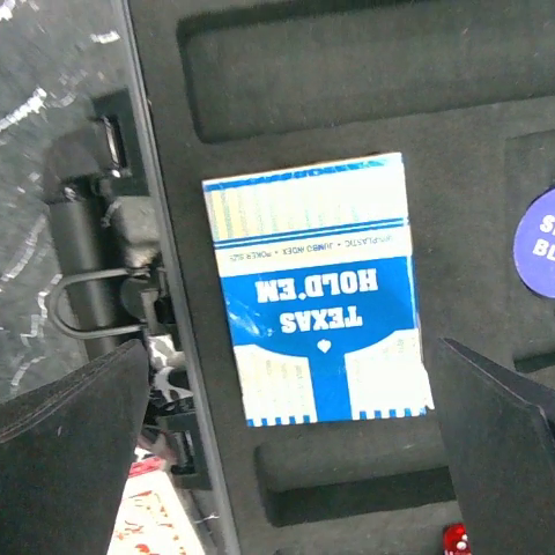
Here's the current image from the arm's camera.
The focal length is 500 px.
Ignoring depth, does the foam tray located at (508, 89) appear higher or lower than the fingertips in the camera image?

Higher

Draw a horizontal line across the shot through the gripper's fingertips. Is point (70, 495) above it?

No

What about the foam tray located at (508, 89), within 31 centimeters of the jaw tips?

Yes

